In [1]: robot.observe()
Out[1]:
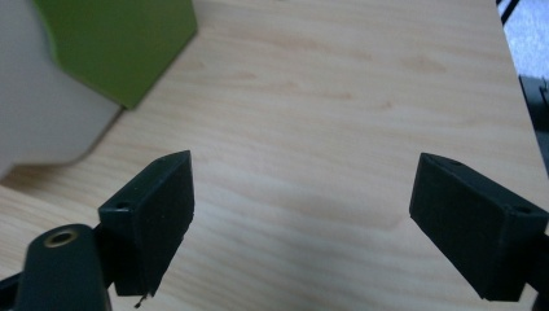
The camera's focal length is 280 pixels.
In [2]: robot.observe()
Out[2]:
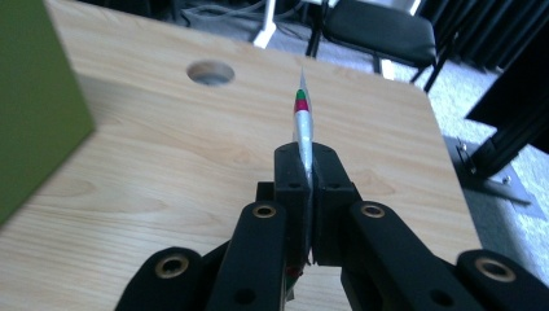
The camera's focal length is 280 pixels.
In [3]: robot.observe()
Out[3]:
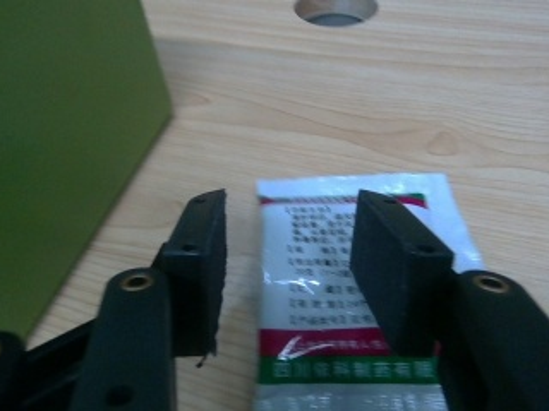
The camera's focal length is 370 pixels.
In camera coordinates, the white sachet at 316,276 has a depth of 112 mm.
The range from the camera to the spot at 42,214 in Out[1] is 175 mm.
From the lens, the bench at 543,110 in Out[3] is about 166 mm away.
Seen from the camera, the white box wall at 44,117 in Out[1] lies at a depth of 163 mm.
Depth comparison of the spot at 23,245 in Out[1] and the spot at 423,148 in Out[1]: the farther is the spot at 423,148 in Out[1].
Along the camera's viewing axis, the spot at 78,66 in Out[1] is 169 mm out.
